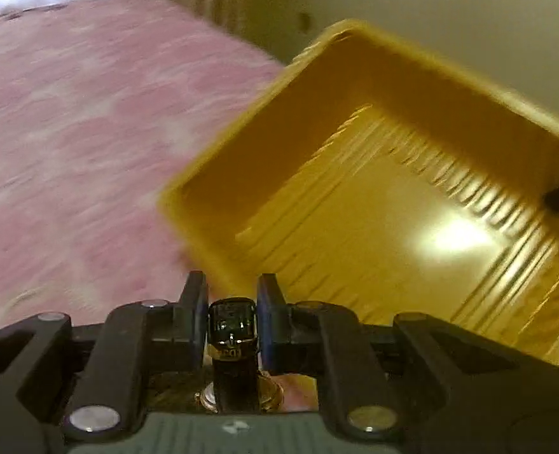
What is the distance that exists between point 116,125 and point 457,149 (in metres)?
0.402

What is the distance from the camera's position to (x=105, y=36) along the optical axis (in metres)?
0.858

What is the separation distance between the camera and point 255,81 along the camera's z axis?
666 millimetres

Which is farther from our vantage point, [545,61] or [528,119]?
[545,61]

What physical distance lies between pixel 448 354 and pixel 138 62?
761 millimetres

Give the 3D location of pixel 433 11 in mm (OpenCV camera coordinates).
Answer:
(519, -683, 1376)

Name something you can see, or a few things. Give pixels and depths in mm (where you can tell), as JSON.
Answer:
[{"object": "yellow tray", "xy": [374, 210], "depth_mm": 340}, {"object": "gold-cased watch", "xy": [231, 328]}]

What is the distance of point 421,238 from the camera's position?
31.8 cm

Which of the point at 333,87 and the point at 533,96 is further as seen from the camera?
the point at 533,96

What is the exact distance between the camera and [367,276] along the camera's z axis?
12.53 inches

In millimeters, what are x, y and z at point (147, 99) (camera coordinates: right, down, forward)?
(-180, -173, 612)

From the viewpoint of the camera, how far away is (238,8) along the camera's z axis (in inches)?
75.23

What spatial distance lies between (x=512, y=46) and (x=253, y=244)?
1.196 meters

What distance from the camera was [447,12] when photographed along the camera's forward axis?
133.0 centimetres

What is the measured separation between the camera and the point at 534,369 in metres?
0.072

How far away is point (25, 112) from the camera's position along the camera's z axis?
0.572 m

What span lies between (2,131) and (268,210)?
38.9 centimetres

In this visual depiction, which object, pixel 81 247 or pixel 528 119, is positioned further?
pixel 81 247
